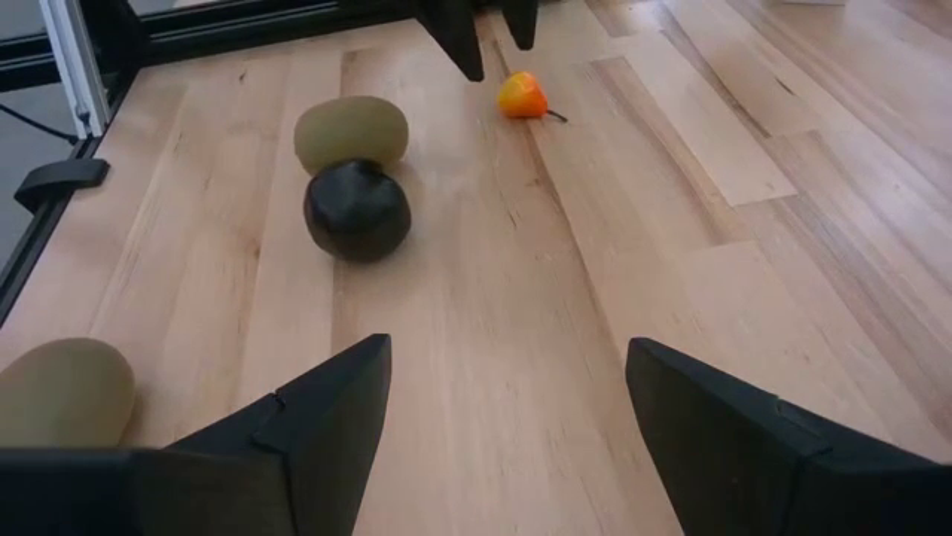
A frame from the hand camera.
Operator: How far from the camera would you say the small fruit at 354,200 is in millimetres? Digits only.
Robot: 248
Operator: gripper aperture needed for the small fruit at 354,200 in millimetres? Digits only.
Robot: 52
